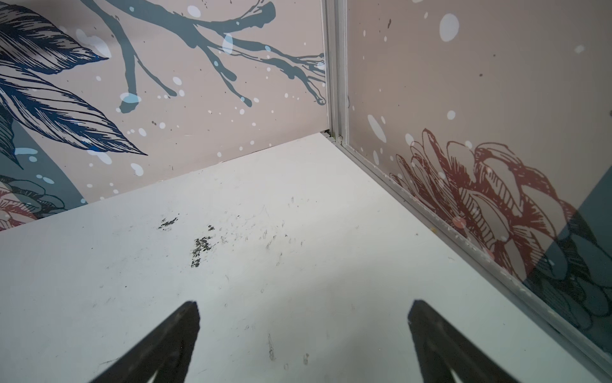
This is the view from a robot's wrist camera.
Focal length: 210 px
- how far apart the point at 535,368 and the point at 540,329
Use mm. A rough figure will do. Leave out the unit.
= 33
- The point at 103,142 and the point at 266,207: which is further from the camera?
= point at 103,142
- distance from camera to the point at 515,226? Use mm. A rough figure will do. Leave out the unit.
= 230
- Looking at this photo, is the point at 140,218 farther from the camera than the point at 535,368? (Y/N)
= Y
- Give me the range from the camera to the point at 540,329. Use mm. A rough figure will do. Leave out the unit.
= 181
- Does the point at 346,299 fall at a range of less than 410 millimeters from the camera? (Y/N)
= Y
